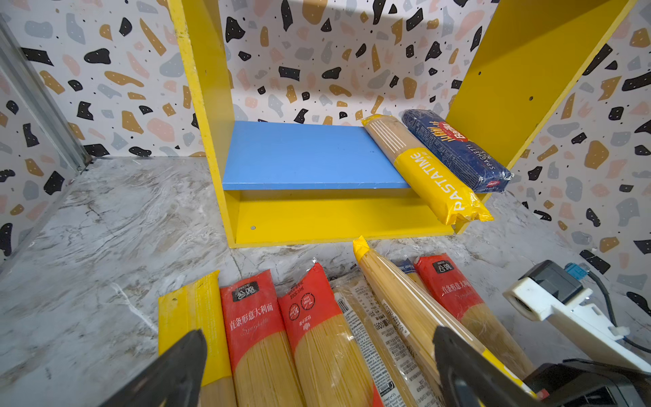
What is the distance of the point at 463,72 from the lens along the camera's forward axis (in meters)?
0.658

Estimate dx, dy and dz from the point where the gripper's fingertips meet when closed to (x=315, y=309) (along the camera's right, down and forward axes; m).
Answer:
(-0.007, 0.065, 0.204)

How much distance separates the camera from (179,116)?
572 mm

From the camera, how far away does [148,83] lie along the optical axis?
1.685 feet

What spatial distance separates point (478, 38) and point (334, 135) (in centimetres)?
50.2

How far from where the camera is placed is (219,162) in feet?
1.068

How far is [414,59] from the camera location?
0.608 metres

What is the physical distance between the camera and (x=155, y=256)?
404 millimetres

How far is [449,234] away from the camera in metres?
0.522

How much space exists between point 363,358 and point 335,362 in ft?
0.120

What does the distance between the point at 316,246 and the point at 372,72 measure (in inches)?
18.22

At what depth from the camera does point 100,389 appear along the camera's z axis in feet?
0.904

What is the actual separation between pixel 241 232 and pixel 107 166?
15.81 inches

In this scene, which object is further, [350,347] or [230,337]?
[230,337]

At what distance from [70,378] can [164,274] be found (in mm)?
148

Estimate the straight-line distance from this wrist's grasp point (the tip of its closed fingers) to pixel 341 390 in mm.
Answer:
195

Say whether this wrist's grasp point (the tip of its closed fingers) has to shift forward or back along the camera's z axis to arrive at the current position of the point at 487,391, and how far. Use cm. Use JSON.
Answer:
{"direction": "back", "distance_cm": 3.0}

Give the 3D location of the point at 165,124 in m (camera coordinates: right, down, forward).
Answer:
(-0.393, -0.212, 0.576)

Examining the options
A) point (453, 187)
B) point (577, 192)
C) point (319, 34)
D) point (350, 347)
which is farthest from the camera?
point (577, 192)

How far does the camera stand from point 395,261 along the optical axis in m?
0.460

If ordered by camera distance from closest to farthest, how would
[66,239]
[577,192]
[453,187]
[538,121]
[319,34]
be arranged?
1. [453,187]
2. [538,121]
3. [66,239]
4. [319,34]
5. [577,192]

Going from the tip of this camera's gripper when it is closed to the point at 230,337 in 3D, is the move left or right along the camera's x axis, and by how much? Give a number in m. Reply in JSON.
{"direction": "left", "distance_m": 0.122}

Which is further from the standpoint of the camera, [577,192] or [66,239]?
[577,192]

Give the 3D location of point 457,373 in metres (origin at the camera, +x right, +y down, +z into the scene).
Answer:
(0.046, 0.050, 0.077)

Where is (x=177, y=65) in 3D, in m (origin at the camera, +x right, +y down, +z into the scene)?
(-0.319, -0.309, 0.505)

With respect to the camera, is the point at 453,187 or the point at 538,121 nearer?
the point at 453,187

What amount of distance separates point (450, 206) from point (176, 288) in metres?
0.437
